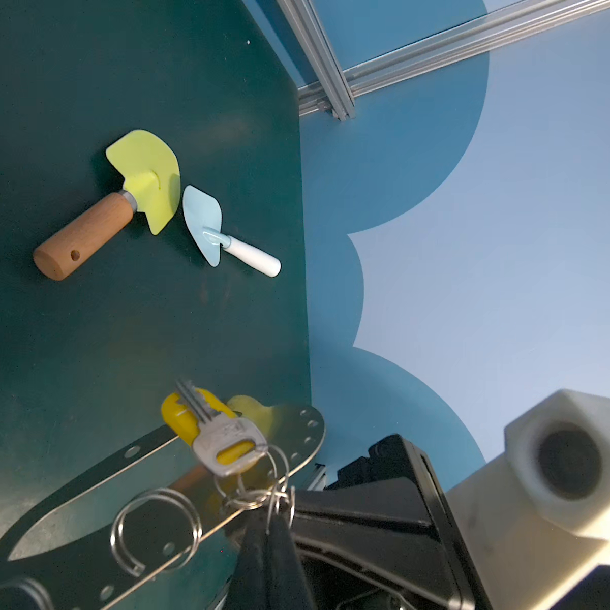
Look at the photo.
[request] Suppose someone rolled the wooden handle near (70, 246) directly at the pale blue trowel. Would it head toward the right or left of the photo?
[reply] Right
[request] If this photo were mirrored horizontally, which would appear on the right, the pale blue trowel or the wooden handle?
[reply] The wooden handle
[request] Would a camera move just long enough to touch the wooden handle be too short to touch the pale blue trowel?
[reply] Yes
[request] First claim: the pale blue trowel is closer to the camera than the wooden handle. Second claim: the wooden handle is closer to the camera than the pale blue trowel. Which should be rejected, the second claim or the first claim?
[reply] The first claim
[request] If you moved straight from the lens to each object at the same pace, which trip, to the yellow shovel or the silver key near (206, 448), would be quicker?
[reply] The silver key
